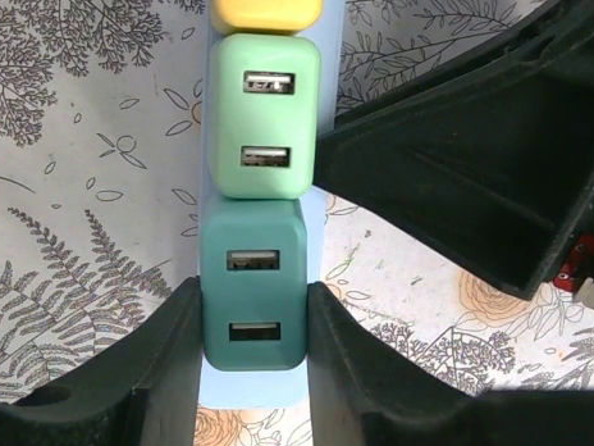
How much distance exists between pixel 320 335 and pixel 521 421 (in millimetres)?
78

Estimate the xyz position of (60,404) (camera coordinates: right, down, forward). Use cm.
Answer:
(-3.0, 2.3, 6.7)

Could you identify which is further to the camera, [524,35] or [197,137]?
[197,137]

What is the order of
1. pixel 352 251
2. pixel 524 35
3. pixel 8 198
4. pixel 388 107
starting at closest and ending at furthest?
pixel 524 35 < pixel 388 107 < pixel 8 198 < pixel 352 251

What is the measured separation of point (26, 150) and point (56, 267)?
0.05 meters

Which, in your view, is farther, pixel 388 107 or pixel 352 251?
pixel 352 251

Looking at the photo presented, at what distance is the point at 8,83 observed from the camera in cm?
18.8

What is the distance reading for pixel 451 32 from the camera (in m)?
0.21

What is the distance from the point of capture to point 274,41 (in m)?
0.13

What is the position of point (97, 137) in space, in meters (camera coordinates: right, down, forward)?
(-0.074, -0.031, 0.199)

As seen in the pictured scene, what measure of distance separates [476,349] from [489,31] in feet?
0.45

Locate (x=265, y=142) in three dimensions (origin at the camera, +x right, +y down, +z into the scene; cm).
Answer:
(-0.8, -2.0, 13.5)

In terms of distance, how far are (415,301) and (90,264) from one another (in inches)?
5.38

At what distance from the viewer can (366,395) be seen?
0.07 m

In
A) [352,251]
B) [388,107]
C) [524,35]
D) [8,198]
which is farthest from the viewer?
[352,251]

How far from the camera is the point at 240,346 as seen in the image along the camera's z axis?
13.4 cm

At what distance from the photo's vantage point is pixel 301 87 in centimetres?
13.4

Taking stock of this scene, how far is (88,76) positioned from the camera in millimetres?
192

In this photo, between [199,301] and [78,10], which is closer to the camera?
[199,301]

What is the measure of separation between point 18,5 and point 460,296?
8.16 inches

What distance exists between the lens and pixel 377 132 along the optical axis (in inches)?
6.43

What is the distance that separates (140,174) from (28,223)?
4.6 centimetres

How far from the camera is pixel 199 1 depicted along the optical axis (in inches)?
7.55
